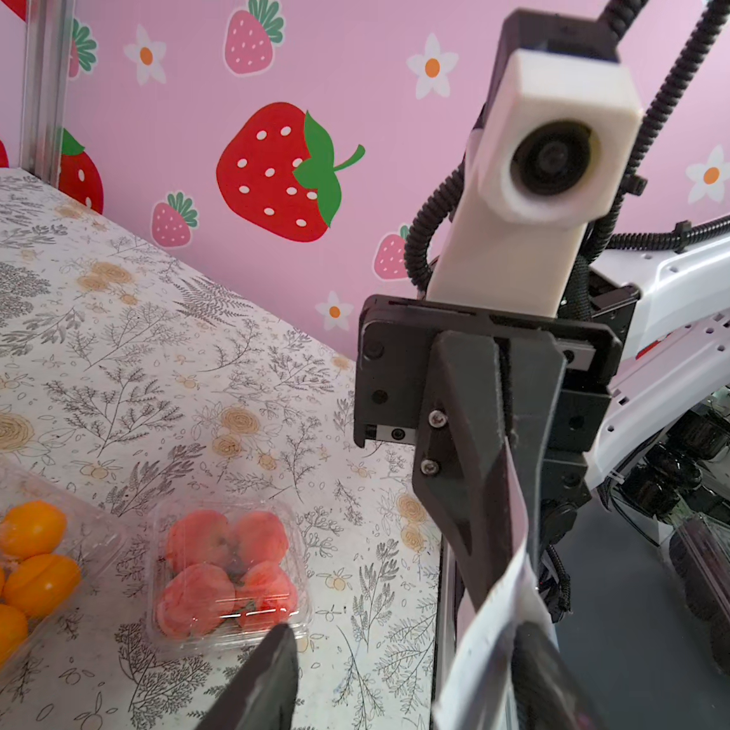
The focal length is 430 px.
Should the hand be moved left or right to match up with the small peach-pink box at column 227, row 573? left
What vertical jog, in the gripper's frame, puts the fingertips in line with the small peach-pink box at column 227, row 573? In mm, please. It's 129 mm down.
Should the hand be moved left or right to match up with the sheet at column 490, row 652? right
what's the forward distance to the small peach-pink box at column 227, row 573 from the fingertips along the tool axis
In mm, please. It's 132 mm.
